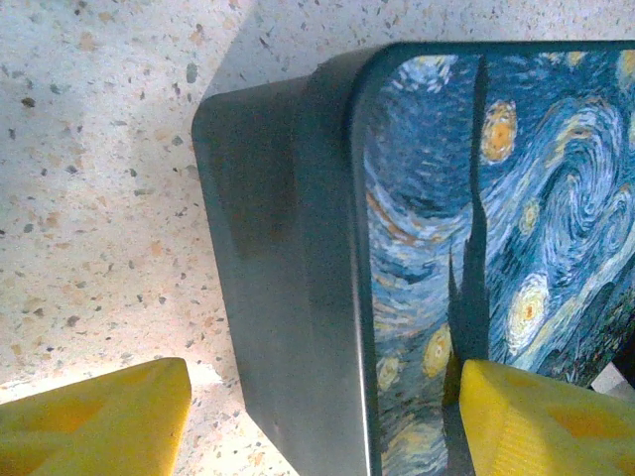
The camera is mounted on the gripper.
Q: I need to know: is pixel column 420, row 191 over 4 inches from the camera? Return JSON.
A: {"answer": false}
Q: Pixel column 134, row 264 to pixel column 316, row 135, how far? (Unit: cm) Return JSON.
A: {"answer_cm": 7.8}
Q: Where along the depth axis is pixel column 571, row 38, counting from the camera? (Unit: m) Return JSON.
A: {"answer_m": 0.240}
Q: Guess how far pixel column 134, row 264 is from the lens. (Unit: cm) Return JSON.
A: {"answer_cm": 11.3}
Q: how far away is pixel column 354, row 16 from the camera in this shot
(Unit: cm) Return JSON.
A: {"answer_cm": 14.1}
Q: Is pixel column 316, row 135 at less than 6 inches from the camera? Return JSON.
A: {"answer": true}
